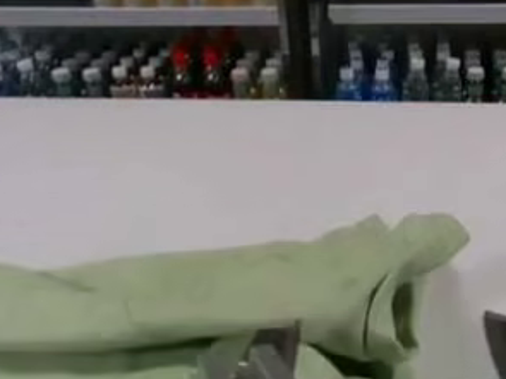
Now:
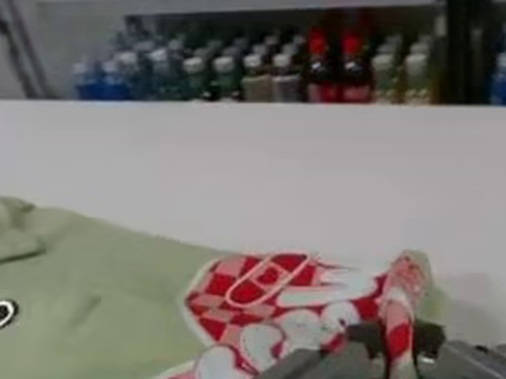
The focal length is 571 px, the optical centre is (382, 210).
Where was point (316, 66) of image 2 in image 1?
[179, 77]
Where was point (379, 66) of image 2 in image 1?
[237, 77]
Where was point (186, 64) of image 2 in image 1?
[53, 73]
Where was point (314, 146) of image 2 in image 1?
[142, 127]
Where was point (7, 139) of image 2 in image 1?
out of view
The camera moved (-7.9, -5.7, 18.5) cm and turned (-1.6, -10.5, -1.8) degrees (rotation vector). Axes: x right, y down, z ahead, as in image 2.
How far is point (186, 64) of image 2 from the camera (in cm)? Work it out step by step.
Same point in image 1: (53, 73)
Lens distortion: small
Without the rotation = (53, 73) rotated by (1.6, 10.5, 1.8) degrees = (183, 60)
Disparity in y = 60 - 64 = -4 px, too small to triangulate
Depth ~ 128.1 cm
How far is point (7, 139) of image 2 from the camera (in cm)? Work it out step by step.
Same point in image 1: out of view, so can't triangulate
Depth ~ 44.0 cm
